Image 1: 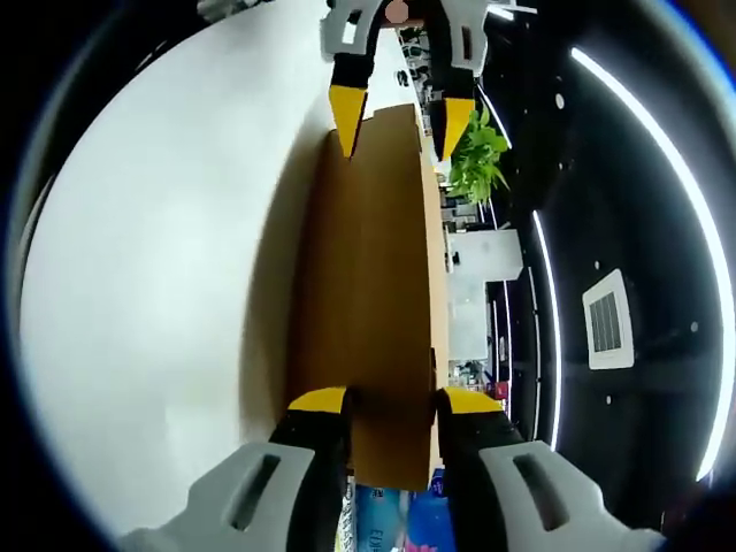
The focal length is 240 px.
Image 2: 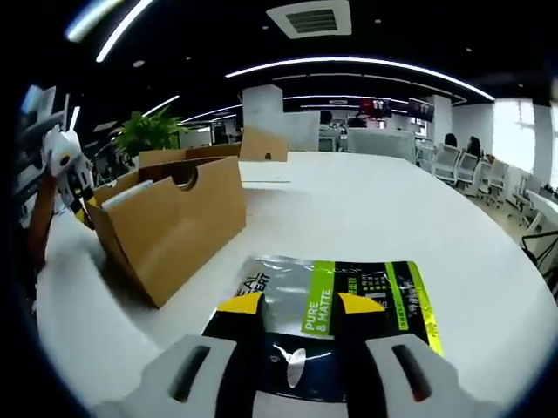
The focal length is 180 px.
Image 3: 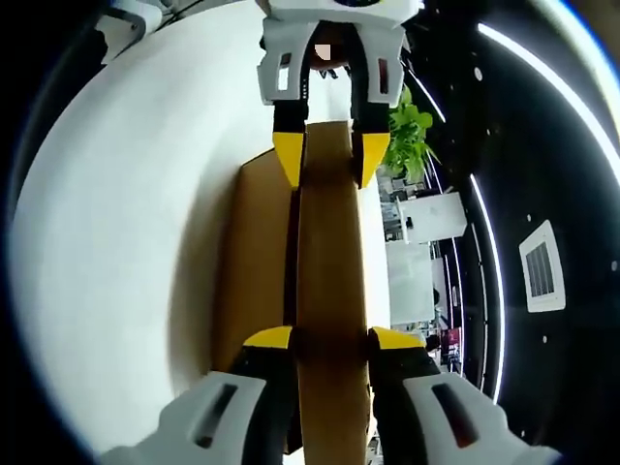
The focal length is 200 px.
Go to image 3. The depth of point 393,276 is 43.7 inches.
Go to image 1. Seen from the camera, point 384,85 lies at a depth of 19.9 inches.
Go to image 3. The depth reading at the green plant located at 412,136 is 23.7 inches.
